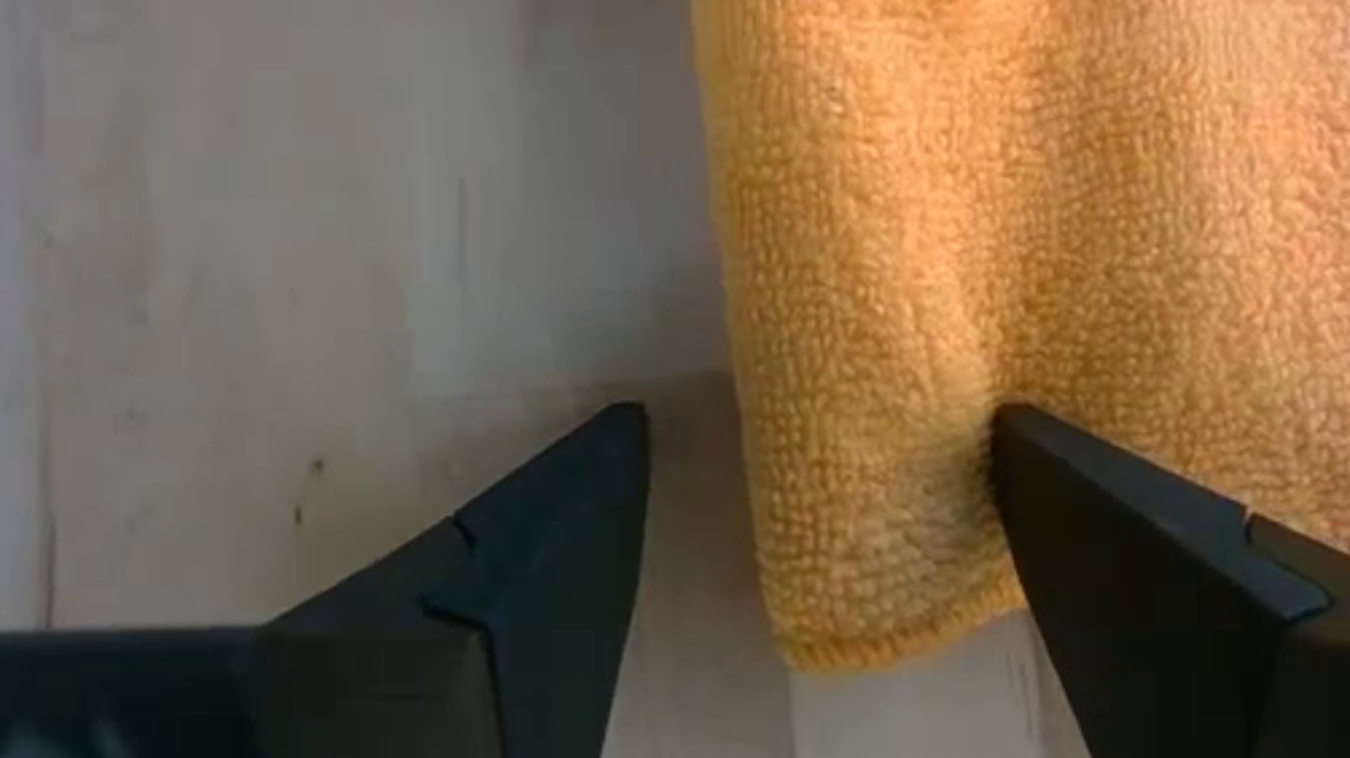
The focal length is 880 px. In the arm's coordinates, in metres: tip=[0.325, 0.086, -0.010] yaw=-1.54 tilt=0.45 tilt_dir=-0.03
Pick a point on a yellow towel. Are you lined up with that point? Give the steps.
Yellow towel: pixel (1163, 71)
Going straight down, the gripper lands at: (847, 441)
Error right in the image ≈ 0.038 m
Error up in the image ≈ 0.045 m
Image right, in the arm's axes = (cos(yaw), sin(yaw)) = (cos(-1.54), sin(-1.54)) = (0.031, -1.000)
Image up, in the arm's axes = (-sin(yaw), cos(yaw)) = (1.000, 0.031)
Move = error right * image right + error up * image up = 0.038 * (0.031, -1.000) + 0.045 * (1.000, 0.031) = (0.046, -0.037) m
New position = tip + move = (0.325, 0.086) + (0.046, -0.037) = (0.371, 0.049) m
Length of the move = sqrt(0.046^2 + (-0.037)^2) = 0.059 m
Lined up (within 0.02 m)? 0.059 >= 0.02, so no
